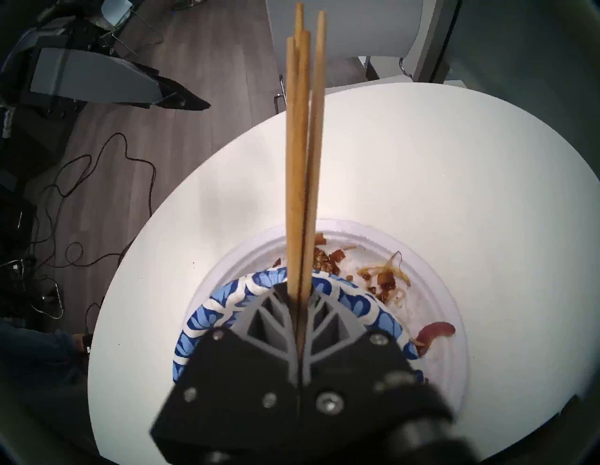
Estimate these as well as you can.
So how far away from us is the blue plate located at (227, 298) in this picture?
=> The blue plate located at (227, 298) sits about 5.9 inches away.
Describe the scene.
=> A gripper is over a rounded white table in an indoor space, with long thin sticks between its fingers. Below it are a blue-and-white patterned dish and a white plate with food scraps. A chair, a dark pointed device and loose cables are visible in the background.
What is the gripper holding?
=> Wooden chopsticks
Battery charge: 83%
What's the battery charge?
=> 83%
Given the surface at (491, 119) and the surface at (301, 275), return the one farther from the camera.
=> the surface at (491, 119)
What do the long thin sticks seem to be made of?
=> They appear to be made of wood or bamboo.
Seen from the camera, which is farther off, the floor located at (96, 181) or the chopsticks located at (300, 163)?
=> That would be the floor.
